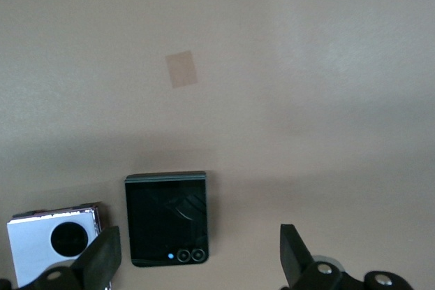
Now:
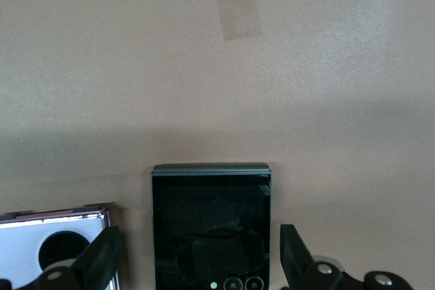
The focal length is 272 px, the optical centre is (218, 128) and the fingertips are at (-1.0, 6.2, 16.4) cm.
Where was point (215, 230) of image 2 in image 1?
[170, 217]
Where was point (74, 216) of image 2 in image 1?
[73, 211]
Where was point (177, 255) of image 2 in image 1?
[144, 236]
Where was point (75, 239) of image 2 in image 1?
[75, 227]
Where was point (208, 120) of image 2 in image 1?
[164, 142]
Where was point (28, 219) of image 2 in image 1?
[42, 215]
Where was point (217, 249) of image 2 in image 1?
[172, 230]
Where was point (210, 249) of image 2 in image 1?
[167, 231]
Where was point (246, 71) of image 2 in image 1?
[188, 109]
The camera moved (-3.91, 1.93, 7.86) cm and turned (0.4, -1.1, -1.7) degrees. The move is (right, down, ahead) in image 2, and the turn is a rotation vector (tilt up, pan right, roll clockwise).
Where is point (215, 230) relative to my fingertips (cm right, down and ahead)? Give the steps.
Match in image 1: (170, 217)
Lens distortion: small
Without the rotation = (170, 217) rotated by (-0.4, 1.1, 1.7) degrees = (173, 217)
Shift in x = 173 − 215 = -42 px
Pixels from centre = 173 − 218 = -45 px
Depth = (focal length × move right − pixels from centre × move ahead) ÷ shift = (272 × (-3.91) − (-45) × 7.86) ÷ (-42) = (-1063.52 − (-353.7)) ÷ (-42) = -709.82 ÷ (-42) = 16.9 cm
Right of the camera = (x − centre x) × depth ÷ focal length = (215 − 218) × 16.9 ÷ 272 = -0.2 cm
Down from the camera = (y − centre y) × depth ÷ focal length = (230 − 128) × 16.9 ÷ 272 = 6.3 cm
Offset = (right, down, depth) − fingertips = (-0.2, 6.3, 16.9) − (-1.0, 6.2, 16.4) = (0.8, 0.1, 0.5) cm
Between the fingers? yes
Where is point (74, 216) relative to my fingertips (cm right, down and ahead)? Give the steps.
Match in image 1: (73, 211)
Lens distortion: small
Without the rotation = (73, 211) rotated by (-0.4, 1.1, 1.7) degrees = (77, 208)
Shift in y = 208 − 216 = -8 px, too small to triangulate
Estimated depth ≈ 16.1 cm
Right of the camera ≈ -8.7 cm
Down from the camera ≈ 5.3 cm
Offset = (right, down, depth) − fingertips = (-8.7, 5.3, 16.1) − (-1.0, 6.2, 16.4) = (-7.7, -0.9, -0.3) cm
Between the fingers? no
